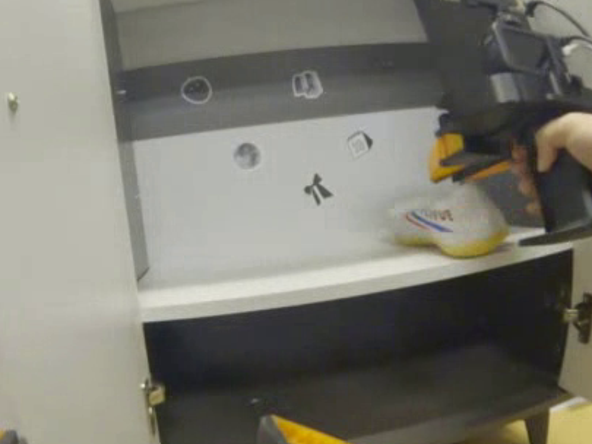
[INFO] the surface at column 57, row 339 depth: 19.4cm
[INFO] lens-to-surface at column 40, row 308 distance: 17.8cm
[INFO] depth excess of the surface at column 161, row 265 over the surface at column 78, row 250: 41.4cm
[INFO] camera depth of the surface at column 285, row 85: 69.3cm
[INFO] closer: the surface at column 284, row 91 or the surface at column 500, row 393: the surface at column 500, row 393
